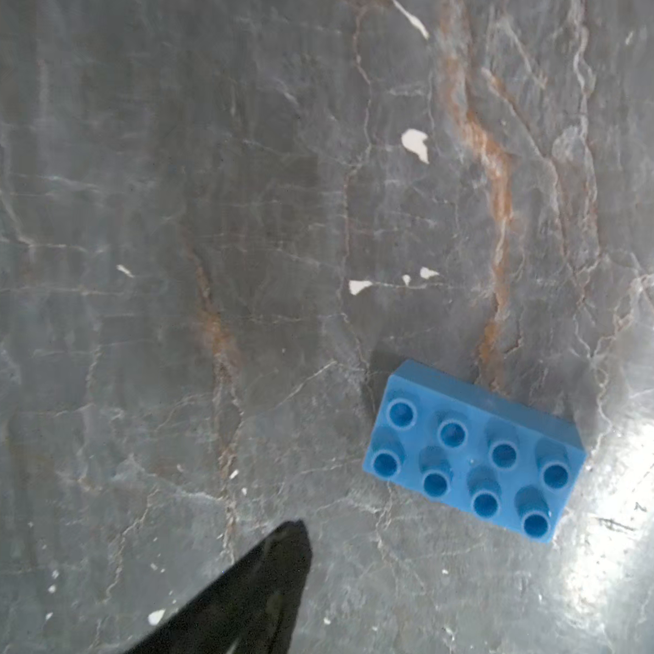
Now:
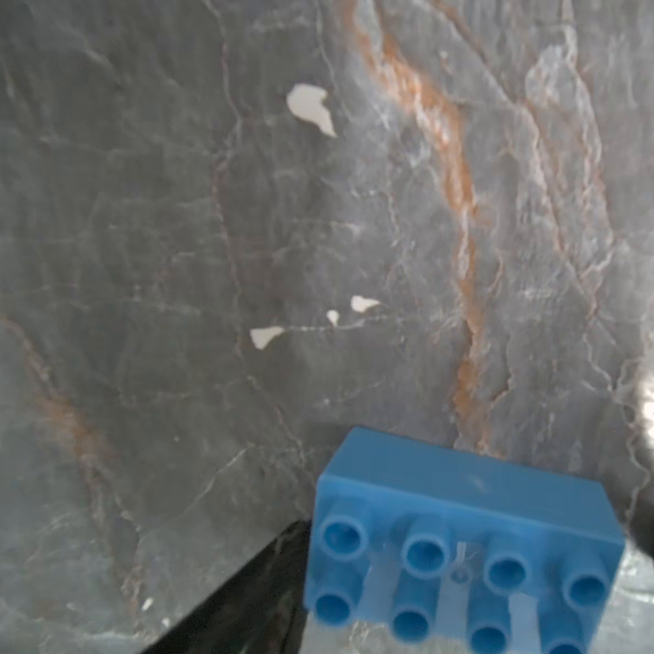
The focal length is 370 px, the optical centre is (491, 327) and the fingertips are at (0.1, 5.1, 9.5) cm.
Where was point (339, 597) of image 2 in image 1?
[391, 456]
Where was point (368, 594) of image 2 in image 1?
[409, 463]
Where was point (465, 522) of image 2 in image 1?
[481, 420]
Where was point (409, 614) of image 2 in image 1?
[436, 476]
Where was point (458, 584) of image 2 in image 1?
[470, 465]
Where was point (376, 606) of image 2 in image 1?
[414, 469]
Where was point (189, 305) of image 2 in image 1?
[312, 258]
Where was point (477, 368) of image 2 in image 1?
[498, 328]
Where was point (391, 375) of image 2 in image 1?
[439, 325]
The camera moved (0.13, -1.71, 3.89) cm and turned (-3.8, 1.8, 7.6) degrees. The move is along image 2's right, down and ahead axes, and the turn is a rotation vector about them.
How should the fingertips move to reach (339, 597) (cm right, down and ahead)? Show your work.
In image 1: (391, 456)
Lens distortion: small
Without the rotation = (391, 456) rotated by (3.8, -1.8, -7.6) degrees = (397, 443)
Shift in y = 443 - 597 = -154 px
Pixels from centre = 443 - 327 = 116 px
Depth = (focal length * move down - pixels from centre * move ahead) / shift = (370 * (-1.71) - 116 * 3.89) / (-154) = (-632.7 - 451.24) / (-154) = -1083.94 / (-154) = 7.0 cm
Right of the camera ~ -2.9 cm
Down from the camera ~ 4.8 cm
Offset = (right, down, depth) - fingertips = (-2.9, 4.8, 7.0) - (0.1, 5.1, 9.5) = (-3.0, -0.3, -2.5) cm
Between the fingers? maybe
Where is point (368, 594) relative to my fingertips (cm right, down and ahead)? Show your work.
In image 1: (409, 463)
Lens distortion: small
Without the rotation = (409, 463) rotated by (3.8, -1.8, -7.6) degrees = (416, 447)
Shift in y = 447 - 594 = -147 px
Pixels from centre = 447 - 327 = 120 px
Depth = (focal length * move down - pixels from centre * move ahead) / shift = (370 * (-1.71) - 120 * 3.89) / (-147) = (-632.7 - 466.8) / (-147) = -1099.5 / (-147) = 7.5 cm
Right of the camera ~ -2.5 cm
Down from the camera ~ 5.0 cm
Offset = (right, down, depth) - fingertips = (-2.5, 5.0, 7.5) - (0.1, 5.1, 9.5) = (-2.6, -0.1, -2.0) cm
Between the fingers? maybe
